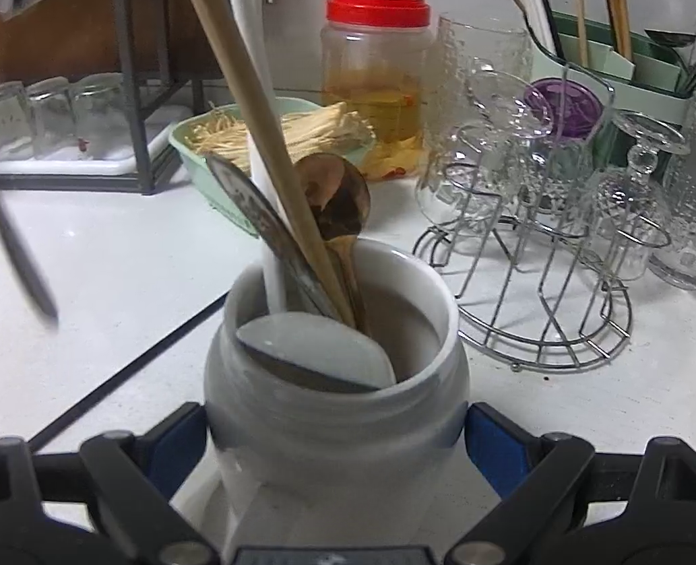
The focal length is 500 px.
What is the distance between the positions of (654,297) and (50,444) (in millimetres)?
436

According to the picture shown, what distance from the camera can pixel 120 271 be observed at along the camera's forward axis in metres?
0.335

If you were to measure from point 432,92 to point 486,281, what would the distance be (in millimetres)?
188

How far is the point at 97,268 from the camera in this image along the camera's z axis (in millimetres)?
337

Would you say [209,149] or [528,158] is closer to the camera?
[528,158]

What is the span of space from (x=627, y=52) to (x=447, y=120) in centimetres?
17.9

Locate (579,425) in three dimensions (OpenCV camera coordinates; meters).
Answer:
(0.134, 0.082, 0.258)

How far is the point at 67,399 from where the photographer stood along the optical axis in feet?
0.813

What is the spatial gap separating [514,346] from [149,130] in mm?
426

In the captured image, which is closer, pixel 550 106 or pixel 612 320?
pixel 550 106

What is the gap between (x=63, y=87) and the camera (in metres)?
0.419

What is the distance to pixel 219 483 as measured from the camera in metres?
0.217

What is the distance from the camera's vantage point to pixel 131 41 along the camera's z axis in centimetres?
33.1

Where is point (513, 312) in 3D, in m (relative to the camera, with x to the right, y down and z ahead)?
(0.112, 0.020, 0.327)

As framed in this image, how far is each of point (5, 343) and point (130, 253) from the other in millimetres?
118

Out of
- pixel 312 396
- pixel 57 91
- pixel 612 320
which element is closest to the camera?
pixel 312 396

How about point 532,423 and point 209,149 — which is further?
point 209,149

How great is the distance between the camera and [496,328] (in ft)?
0.993

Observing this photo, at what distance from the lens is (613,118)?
28.9 centimetres

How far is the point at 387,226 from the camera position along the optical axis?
39.6 centimetres

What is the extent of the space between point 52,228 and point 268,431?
1.201ft

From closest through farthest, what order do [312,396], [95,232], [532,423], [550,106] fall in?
[312,396] < [532,423] < [550,106] < [95,232]

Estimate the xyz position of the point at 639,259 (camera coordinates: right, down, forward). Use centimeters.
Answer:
(22.0, -1.8, 33.1)
